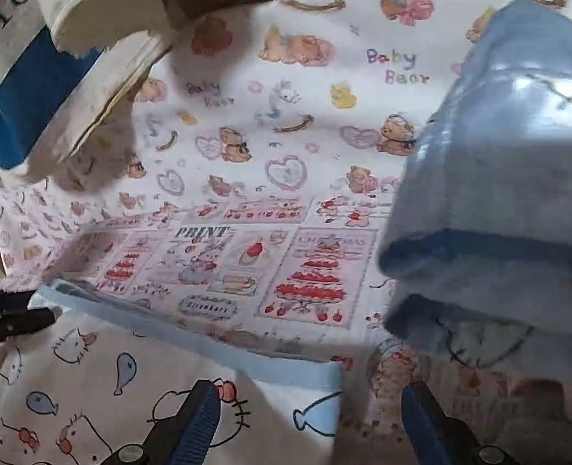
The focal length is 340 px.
Question: What's the camera's distance to pixel (314, 340)?
1. 16.0cm 2. 10.0cm
Answer: 1

Question: How far does pixel (22, 212) lie from the point of view of this shot?
1. 50.3cm 2. 72.3cm
Answer: 1

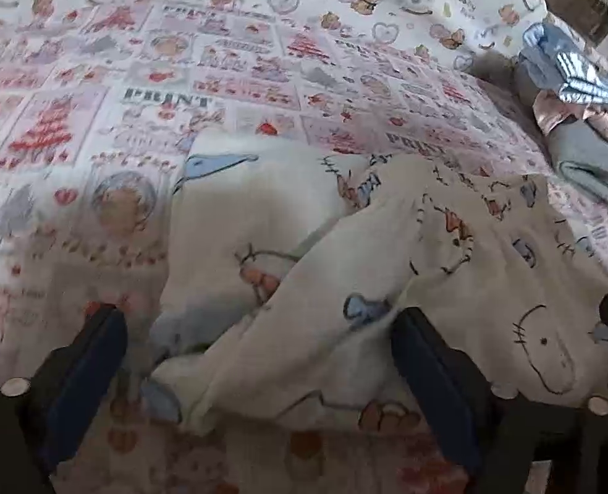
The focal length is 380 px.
Question: What's the camera's distance to pixel (269, 175)?
1. 9.3cm 2. 6.2cm 3. 14.1cm
Answer: 3

Question: How far does pixel (498, 271) lie from the point of view of this shot?
1. 27.1cm 2. 13.4cm
Answer: 2

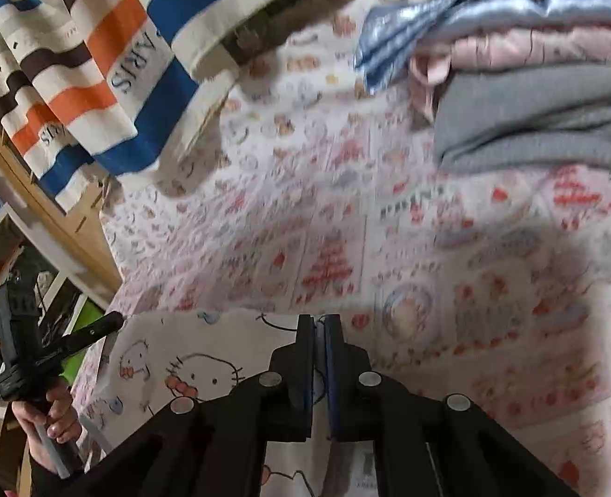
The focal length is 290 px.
Question: What's the camera's distance to pixel (104, 71)?
1. 9.5cm 2. 27.1cm 3. 16.0cm
Answer: 2

Question: How far does pixel (438, 75) lie from the point of view of this shot?
1. 32.0cm 2. 15.8cm
Answer: 2

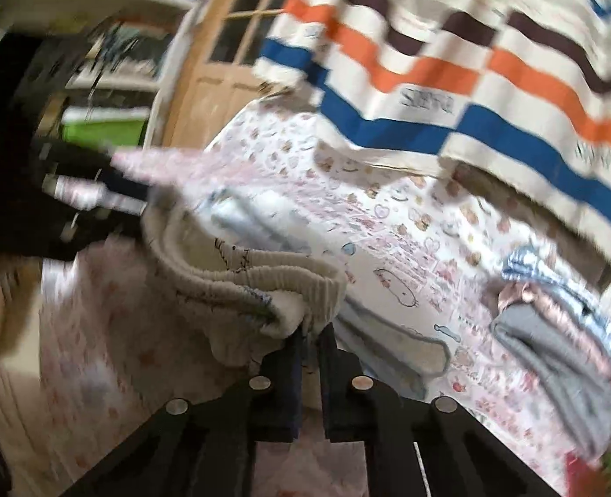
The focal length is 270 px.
Question: What's the camera's distance to pixel (168, 168)?
1. 40.9cm 2. 19.5cm 3. 180.1cm 4. 85.8cm
Answer: 1

Question: How far does pixel (273, 135) lie from the point of view of this shot?
1. 69.0cm 2. 22.6cm 3. 39.5cm 4. 12.9cm
Answer: 1

